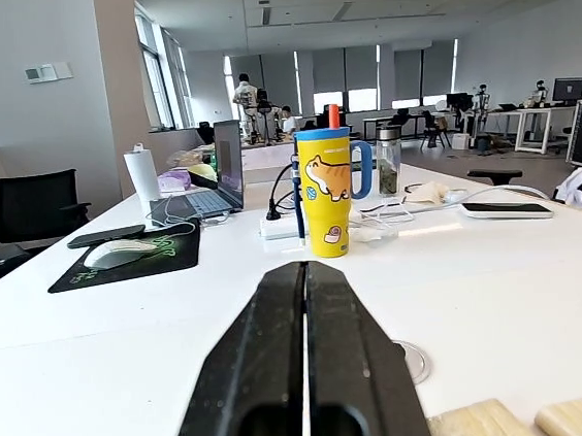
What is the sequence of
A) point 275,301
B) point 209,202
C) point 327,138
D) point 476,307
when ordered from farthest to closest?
point 209,202, point 327,138, point 476,307, point 275,301

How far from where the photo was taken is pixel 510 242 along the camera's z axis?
1.674 feet

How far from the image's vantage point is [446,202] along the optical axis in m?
0.751

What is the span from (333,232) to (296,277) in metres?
0.448

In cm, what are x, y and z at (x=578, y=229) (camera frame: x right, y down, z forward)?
(50.2, 2.0, 53.1)

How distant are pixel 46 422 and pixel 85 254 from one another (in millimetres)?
495

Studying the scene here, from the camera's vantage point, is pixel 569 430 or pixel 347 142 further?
pixel 347 142

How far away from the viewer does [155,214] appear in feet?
2.975

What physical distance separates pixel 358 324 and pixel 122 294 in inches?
20.23

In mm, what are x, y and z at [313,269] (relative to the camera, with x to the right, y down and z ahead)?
(6, 14, 85)

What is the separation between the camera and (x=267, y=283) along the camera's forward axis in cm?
7.7

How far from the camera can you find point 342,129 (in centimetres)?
48.2

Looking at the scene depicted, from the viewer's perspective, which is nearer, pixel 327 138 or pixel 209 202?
pixel 327 138

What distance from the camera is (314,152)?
19.17 inches

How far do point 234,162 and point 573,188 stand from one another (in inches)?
51.56

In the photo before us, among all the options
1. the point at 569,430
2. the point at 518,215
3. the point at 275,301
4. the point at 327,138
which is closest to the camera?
the point at 275,301

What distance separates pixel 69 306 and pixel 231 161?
1.954ft

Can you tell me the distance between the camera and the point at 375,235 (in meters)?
0.594

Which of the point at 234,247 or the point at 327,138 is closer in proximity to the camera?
the point at 327,138

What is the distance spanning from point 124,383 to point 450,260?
0.457 meters

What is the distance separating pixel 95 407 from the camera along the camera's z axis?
0.269 m

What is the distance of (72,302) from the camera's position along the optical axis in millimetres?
475

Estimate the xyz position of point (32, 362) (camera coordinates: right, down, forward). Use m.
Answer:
(-0.287, 0.161, 0.341)
